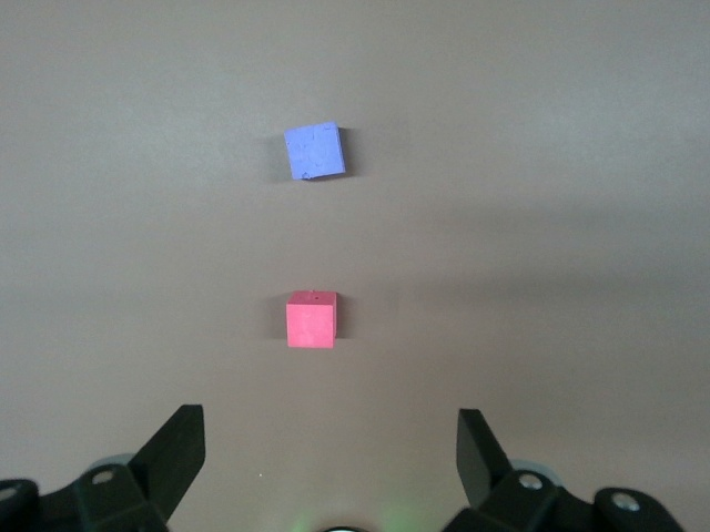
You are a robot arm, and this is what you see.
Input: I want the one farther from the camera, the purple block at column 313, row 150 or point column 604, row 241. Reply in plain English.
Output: In terms of distance to the camera, between the purple block at column 313, row 150 and point column 604, row 241 the larger belongs to point column 604, row 241.
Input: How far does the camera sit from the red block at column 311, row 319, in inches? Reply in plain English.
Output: The red block at column 311, row 319 is at a depth of 21.8 in.
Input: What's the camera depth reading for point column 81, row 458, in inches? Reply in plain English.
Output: Point column 81, row 458 appears at a camera distance of 26.6 in.
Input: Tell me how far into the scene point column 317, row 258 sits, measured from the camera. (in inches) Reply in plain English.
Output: The picture puts point column 317, row 258 at a depth of 23.4 in.
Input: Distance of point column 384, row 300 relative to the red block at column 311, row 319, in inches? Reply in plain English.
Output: The Euclidean distance from the red block at column 311, row 319 to point column 384, row 300 measures 4.4 in.
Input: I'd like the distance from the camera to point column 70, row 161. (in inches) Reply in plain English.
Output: In this image, the depth of point column 70, row 161 is roughly 22.5 in.
